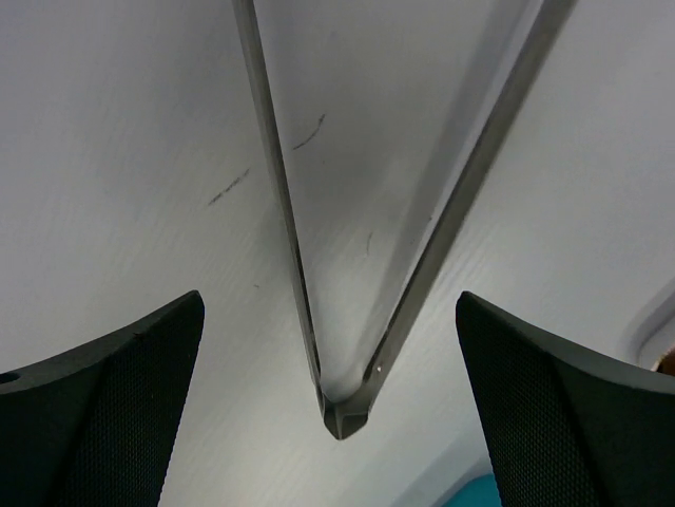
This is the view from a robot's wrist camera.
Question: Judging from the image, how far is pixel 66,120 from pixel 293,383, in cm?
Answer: approximately 15.4 centimeters

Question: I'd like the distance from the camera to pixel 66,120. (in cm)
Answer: approximately 16.2 centimeters

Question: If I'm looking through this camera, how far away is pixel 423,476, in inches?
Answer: approximately 9.4 inches

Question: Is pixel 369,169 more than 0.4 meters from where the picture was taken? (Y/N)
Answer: N

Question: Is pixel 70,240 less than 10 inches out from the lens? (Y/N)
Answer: Y

